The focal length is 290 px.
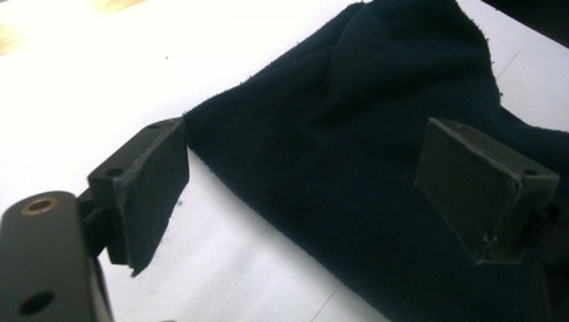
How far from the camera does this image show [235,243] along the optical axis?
7.29 inches

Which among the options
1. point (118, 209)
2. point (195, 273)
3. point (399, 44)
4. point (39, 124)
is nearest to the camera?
point (118, 209)

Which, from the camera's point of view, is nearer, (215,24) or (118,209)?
(118,209)

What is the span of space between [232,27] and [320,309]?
255mm

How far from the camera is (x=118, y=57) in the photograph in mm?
245

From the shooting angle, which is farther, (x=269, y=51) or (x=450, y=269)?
(x=269, y=51)

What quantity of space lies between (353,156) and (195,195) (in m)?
0.11

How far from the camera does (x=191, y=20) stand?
0.28m

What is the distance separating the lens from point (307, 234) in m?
0.19

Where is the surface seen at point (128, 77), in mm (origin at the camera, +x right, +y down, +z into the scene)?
(-126, -68, 236)

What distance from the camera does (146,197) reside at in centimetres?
7.7

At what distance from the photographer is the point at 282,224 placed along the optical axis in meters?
0.19

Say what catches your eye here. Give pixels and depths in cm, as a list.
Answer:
- dark fabric (349, 154): 21.0 cm

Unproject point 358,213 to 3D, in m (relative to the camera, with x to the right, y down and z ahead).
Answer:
(0.049, 0.034, 0.186)

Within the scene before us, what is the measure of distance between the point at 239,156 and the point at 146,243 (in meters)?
0.13

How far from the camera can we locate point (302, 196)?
0.19 m

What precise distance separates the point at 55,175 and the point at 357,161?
0.20 meters

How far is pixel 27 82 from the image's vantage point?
22.0cm
